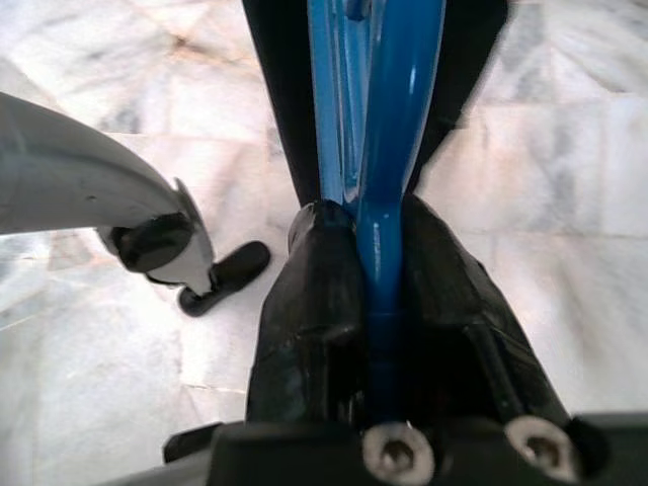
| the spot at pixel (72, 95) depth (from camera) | 95.3 cm. |
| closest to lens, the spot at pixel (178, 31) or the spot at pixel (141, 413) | The spot at pixel (141, 413). |
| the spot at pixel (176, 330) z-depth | 74.6 cm. |
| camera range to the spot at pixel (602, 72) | 85.7 cm. |
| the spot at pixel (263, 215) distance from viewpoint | 80.7 cm. |
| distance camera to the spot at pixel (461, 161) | 82.0 cm. |
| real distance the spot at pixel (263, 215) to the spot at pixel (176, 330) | 26.8 cm. |
